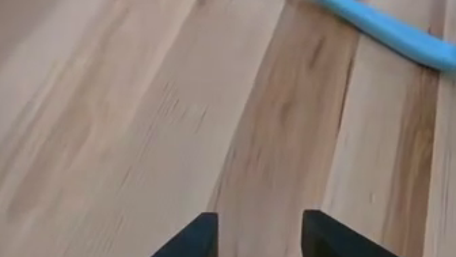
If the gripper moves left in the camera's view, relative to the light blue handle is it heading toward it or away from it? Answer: Away from it
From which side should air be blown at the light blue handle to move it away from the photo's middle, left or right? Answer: Left
